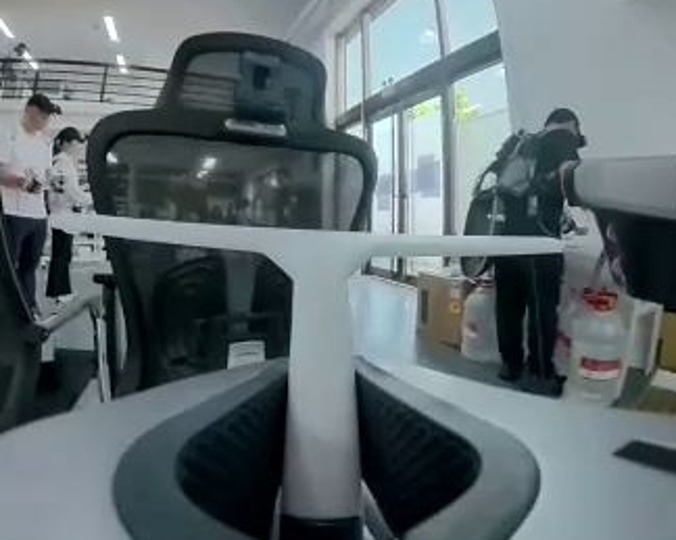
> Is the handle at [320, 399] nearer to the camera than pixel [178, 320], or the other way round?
handle at [320, 399]
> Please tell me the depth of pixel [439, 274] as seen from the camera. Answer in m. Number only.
2.346
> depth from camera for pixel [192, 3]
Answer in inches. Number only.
151.8
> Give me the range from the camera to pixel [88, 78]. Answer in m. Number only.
3.622
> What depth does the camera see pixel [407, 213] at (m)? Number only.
3.980
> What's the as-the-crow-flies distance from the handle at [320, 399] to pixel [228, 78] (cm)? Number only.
52.2
